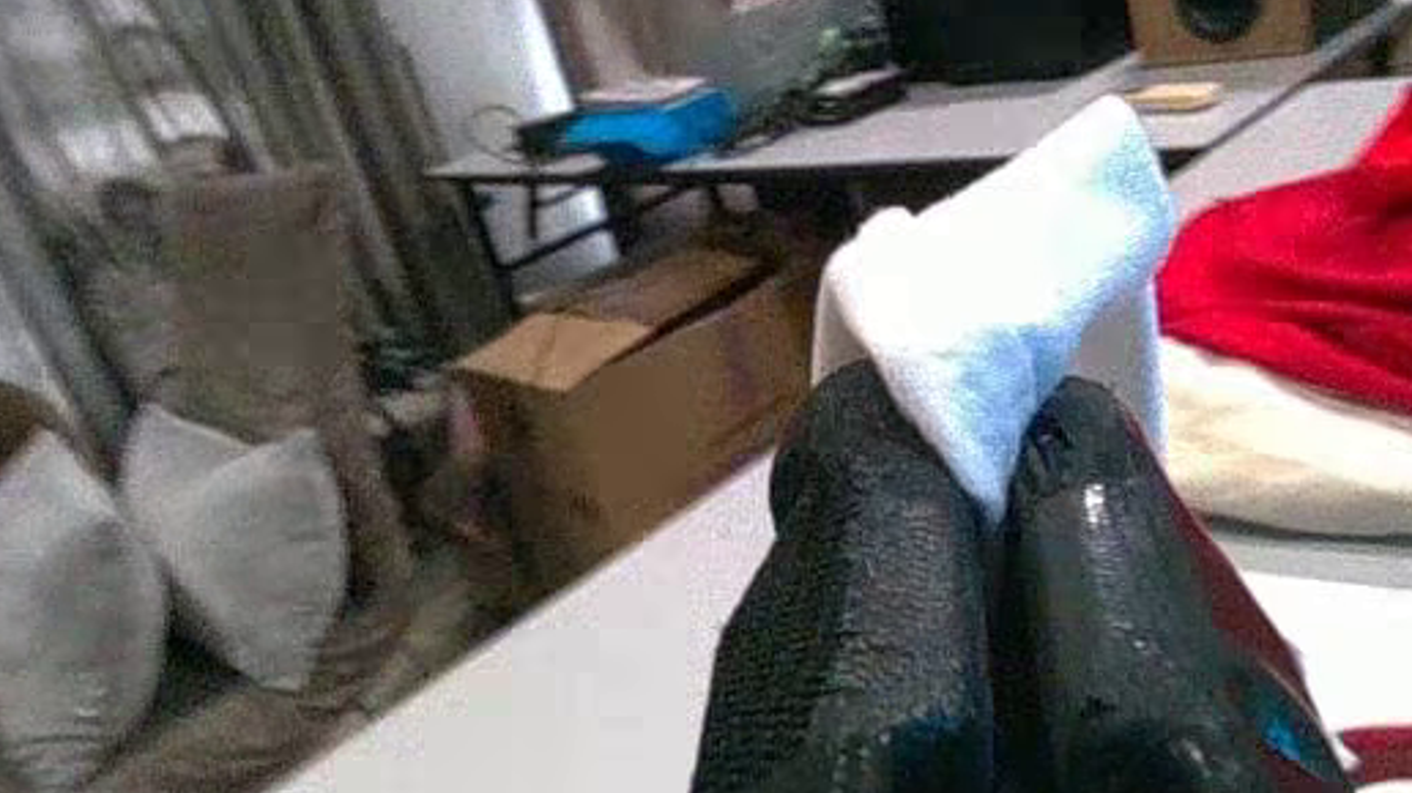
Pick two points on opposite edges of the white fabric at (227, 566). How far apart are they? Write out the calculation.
Real span ~ 18.7 cm
Edge pixels: (213, 652), (247, 447)
Span in pixels = sqrt((247 - 213)**2 + (652 - 447)**2) = 208 px
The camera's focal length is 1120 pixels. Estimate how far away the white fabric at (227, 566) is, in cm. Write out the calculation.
Distance from the camera = focal length * real span / span in pixels = 1120 * 18.7 / 208 = 100.7 cm
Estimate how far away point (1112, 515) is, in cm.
6.8
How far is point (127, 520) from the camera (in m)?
0.981
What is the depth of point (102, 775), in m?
0.921
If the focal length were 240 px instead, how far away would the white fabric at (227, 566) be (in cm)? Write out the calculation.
Distance from the camera = focal length * real span / span in pixels = 240 * 18.7 / 208 = 21.6 cm
